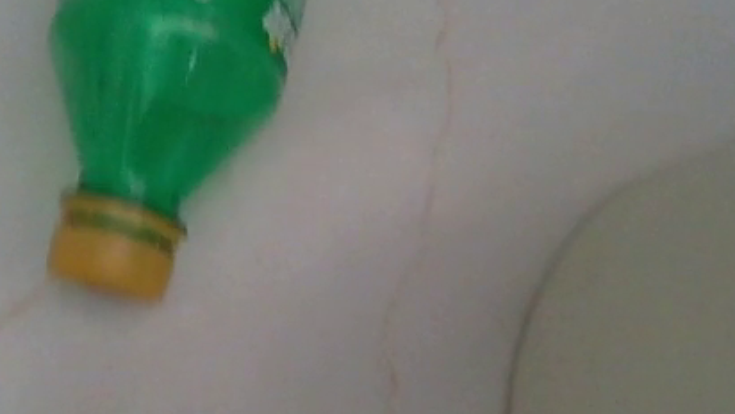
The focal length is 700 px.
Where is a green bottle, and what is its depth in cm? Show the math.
Position in the image: (184, 41)
Edges: (50, 36), (279, 97)
Apparent size = √((279 - 50)² + (97 - 36)²) = 237 px
True size ≈ 5.9 cm
Depth = focal length · true size / apparent size = 700 · 5.9 / 237 = 17.4 cm
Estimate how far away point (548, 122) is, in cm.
25.1
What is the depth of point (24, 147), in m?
0.199
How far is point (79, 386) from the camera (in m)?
0.195
